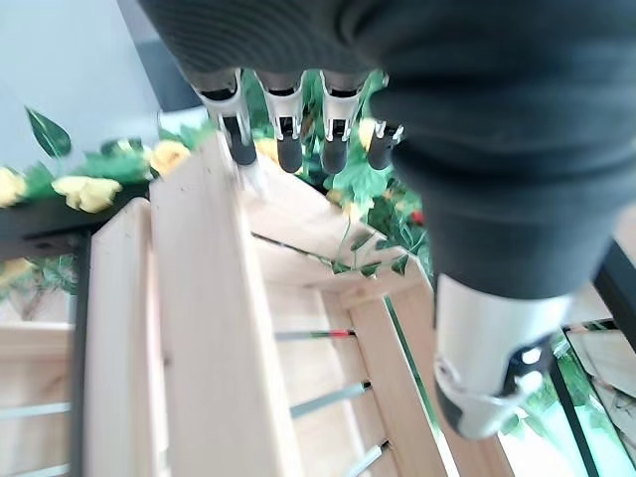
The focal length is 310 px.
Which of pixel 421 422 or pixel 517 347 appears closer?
pixel 517 347

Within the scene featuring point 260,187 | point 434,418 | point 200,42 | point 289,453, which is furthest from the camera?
point 434,418

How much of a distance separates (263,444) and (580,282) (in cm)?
11.4

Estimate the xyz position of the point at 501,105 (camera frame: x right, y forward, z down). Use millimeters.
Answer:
(25, 44, -21)

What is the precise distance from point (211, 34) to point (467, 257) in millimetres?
71

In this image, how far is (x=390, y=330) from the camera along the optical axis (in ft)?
1.690

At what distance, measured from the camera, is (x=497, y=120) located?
45 millimetres

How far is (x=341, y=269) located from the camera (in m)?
0.455

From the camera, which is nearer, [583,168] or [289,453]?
[583,168]

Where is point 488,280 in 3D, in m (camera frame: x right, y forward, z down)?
(0.033, 0.062, 0.005)

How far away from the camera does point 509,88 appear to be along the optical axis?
4.3 centimetres

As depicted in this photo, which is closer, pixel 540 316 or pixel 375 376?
pixel 540 316

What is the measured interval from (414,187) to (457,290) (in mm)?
25

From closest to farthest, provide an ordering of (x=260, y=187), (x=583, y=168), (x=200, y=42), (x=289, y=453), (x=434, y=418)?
(x=583, y=168) → (x=200, y=42) → (x=289, y=453) → (x=260, y=187) → (x=434, y=418)

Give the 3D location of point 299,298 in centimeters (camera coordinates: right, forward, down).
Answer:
(-3.7, 45.4, 6.2)

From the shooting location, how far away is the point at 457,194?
0.055 m

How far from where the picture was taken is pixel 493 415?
82mm

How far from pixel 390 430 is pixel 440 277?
49.0 centimetres

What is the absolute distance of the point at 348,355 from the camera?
497 millimetres

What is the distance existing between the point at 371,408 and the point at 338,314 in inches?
5.99

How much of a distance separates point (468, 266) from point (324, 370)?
39.7 centimetres

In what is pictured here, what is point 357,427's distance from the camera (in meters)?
0.432

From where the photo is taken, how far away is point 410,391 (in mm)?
476
